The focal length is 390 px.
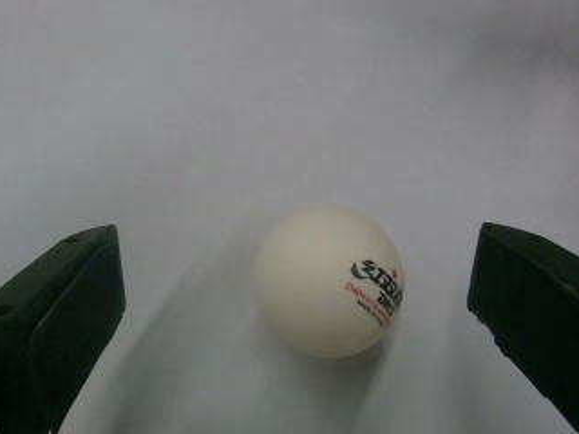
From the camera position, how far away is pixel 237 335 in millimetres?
118

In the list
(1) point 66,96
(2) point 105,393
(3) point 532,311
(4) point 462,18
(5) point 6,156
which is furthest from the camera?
(4) point 462,18

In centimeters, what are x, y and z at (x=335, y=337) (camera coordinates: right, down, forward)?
(1.1, 2.8, 9.4)

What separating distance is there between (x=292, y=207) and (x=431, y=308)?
0.059 m

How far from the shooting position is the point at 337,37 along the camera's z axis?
0.226m

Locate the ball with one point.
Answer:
(330, 281)

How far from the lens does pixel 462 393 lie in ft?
0.392

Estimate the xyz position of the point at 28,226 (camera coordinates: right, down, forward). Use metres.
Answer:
(-0.090, 0.003, 0.127)

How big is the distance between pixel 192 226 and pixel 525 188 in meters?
0.141

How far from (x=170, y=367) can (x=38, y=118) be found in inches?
4.75

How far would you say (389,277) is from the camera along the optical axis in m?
0.096

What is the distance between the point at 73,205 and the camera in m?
0.135

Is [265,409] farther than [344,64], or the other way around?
[344,64]

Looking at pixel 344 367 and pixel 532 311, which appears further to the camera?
pixel 344 367

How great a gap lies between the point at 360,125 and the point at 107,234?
0.131 metres

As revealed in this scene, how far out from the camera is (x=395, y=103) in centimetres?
19.7

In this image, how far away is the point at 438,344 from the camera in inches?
5.01

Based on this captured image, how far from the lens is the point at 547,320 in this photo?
7.5cm
